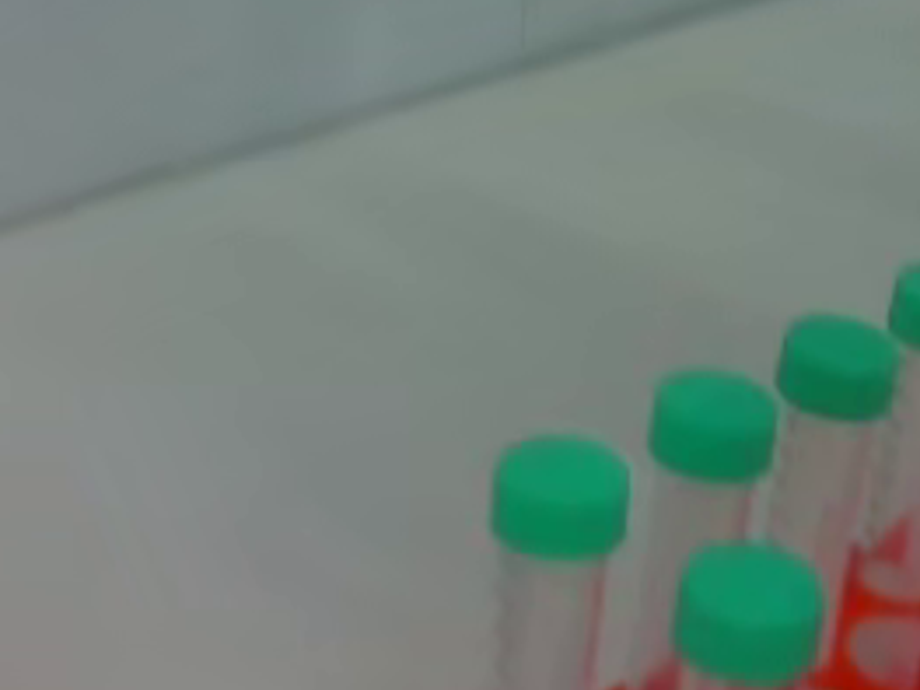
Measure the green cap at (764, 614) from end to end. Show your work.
True size ≈ 2.1 cm
Endpoints: (676, 614), (823, 614)
Size in the image = 823 - 676 = 147 px
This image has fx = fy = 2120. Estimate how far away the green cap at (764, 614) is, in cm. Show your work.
Distance from the camera = focal length * true size / size in the image = 2120 * 2.1 / 147 = 30.3 cm
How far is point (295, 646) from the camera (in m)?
0.48
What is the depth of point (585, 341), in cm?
63.1
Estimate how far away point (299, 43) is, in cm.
73.9
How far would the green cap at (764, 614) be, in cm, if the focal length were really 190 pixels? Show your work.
Distance from the camera = focal length * true size / size in the image = 190 * 2.1 / 147 = 2.7 cm
